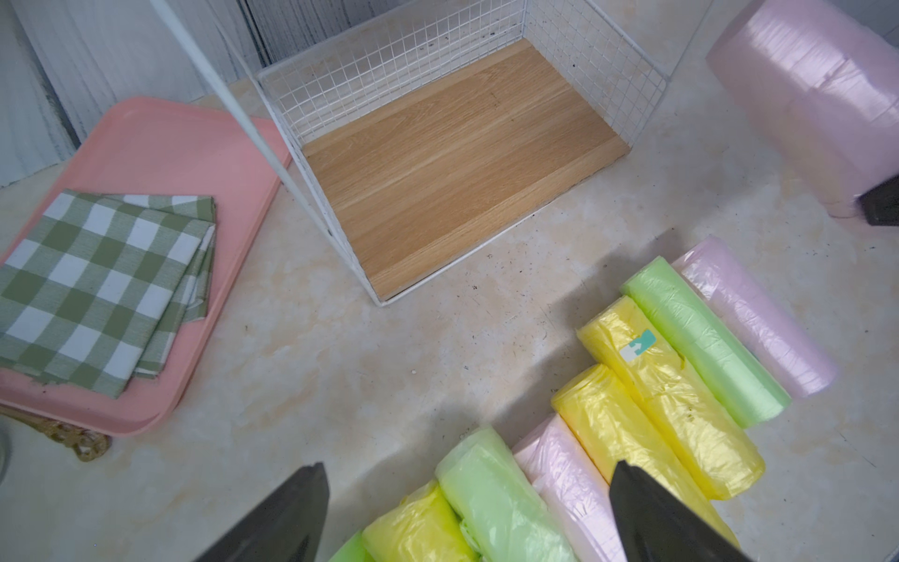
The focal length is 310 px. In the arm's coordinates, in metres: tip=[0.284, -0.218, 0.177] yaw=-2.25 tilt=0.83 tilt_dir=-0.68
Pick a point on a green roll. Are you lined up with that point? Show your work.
Green roll: pixel (744, 387)
Where the gripper would land if it went straight down: (460, 449)
Offset right in the image ≈ 0.198 m
Offset up in the image ≈ 0.036 m
Image right, in the arm's axes = (cos(yaw), sin(yaw)) = (cos(-2.25), sin(-2.25)) = (-0.628, -0.778)
Image up, in the arm's axes = (-sin(yaw), cos(yaw)) = (0.778, -0.628)
Move = offset right · image right + offset up · image up = 0.198 · (-0.628, -0.778) + 0.036 · (0.778, -0.628) = (-0.096, -0.177) m
New position = tip + move = (0.284, -0.218) + (-0.096, -0.177) = (0.188, -0.395) m
Length of the move = √((-0.096)² + (-0.177)²) = 0.201 m
Lined up (within 0.02 m)? 0.201 ≥ 0.02, so no
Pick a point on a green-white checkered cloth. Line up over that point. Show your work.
Green-white checkered cloth: pixel (92, 274)
Where the gripper would land if it went straight down: (460, 449)
Offset right in the image ≈ -0.327 m
Offset up in the image ≈ 0.132 m
Image right, in the arm's axes = (cos(yaw), sin(yaw)) = (cos(-2.25), sin(-2.25)) = (-0.628, -0.778)
Image up, in the arm's axes = (-sin(yaw), cos(yaw)) = (0.778, -0.628)
Move = offset right · image right + offset up · image up = -0.327 · (-0.628, -0.778) + 0.132 · (0.778, -0.628) = (0.308, 0.172) m
New position = tip + move = (0.284, -0.218) + (0.308, 0.172) = (0.592, -0.046) m
Length of the move = √(0.308² + 0.172²) = 0.353 m
Lined up to begin with (within 0.02 m)? 0.353 ≥ 0.02, so no
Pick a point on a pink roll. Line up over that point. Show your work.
Pink roll: pixel (760, 322)
Where the gripper would land if it went straight down: (460, 449)
Offset right in the image ≈ 0.227 m
Offset up in the image ≈ 0.082 m
Image right, in the arm's axes = (cos(yaw), sin(yaw)) = (cos(-2.25), sin(-2.25)) = (-0.628, -0.778)
Image up, in the arm's axes = (-sin(yaw), cos(yaw)) = (0.778, -0.628)
Move = offset right · image right + offset up · image up = 0.227 · (-0.628, -0.778) + 0.082 · (0.778, -0.628) = (-0.079, -0.228) m
New position = tip + move = (0.284, -0.218) + (-0.079, -0.228) = (0.205, -0.446) m
Length of the move = √((-0.079)² + (-0.228)²) = 0.241 m
Lined up to begin with (within 0.02 m)? 0.241 ≥ 0.02, so no
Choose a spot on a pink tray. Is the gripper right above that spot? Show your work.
Pink tray: pixel (160, 147)
Where the gripper would land if it went straight down: (460, 449)
Offset right in the image ≈ -0.319 m
Offset up in the image ≈ 0.273 m
Image right, in the arm's axes = (cos(yaw), sin(yaw)) = (cos(-2.25), sin(-2.25)) = (-0.628, -0.778)
Image up, in the arm's axes = (-sin(yaw), cos(yaw)) = (0.778, -0.628)
Move = offset right · image right + offset up · image up = -0.319 · (-0.628, -0.778) + 0.273 · (0.778, -0.628) = (0.413, 0.077) m
New position = tip + move = (0.284, -0.218) + (0.413, 0.077) = (0.697, -0.141) m
Length of the move = √(0.413² + 0.077²) = 0.420 m
Lined up (within 0.02 m)? 0.420 ≥ 0.02, so no
